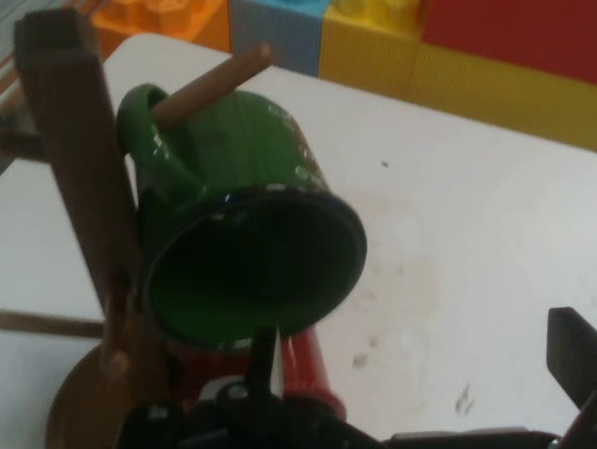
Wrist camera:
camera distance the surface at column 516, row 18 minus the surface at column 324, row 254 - 0.556 m
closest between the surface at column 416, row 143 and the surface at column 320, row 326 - the surface at column 320, row 326
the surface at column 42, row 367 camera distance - 0.452 m
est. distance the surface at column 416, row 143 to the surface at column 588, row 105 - 0.424 m
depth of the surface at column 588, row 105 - 0.901 m
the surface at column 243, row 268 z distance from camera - 0.293 m
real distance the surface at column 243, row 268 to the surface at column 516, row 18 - 0.697 m
